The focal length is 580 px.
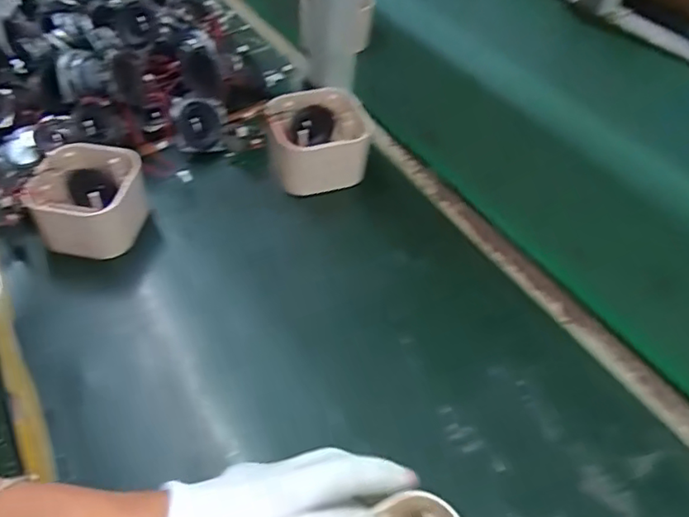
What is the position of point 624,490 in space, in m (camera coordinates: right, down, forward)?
(0.178, 0.151, 0.412)

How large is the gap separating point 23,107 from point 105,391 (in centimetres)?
36.2

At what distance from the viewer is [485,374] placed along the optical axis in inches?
18.01

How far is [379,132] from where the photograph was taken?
2.012ft

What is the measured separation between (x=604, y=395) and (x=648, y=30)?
0.591 meters

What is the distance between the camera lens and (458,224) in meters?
0.562

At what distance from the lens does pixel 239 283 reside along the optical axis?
0.485 m

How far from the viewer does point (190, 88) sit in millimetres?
605

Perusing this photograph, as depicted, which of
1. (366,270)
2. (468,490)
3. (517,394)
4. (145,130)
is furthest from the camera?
(145,130)

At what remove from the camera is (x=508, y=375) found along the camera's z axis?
45.9 cm

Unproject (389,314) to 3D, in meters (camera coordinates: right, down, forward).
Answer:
(0.034, 0.046, 0.483)

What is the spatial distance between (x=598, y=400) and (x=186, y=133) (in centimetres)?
44.7

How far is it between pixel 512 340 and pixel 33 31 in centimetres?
59.2

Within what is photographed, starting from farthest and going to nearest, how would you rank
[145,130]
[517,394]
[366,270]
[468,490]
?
[145,130] > [366,270] > [517,394] > [468,490]

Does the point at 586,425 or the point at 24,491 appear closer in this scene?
the point at 24,491

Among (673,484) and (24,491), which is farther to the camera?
(673,484)

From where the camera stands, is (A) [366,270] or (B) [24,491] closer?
(B) [24,491]

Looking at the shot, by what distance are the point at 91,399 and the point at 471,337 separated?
0.981 feet

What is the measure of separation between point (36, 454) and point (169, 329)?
13.2 centimetres

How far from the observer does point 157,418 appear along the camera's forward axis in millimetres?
413

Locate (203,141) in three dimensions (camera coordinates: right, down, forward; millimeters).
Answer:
(-148, -122, 588)

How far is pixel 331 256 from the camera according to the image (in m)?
0.517

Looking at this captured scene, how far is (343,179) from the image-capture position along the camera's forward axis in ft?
1.857
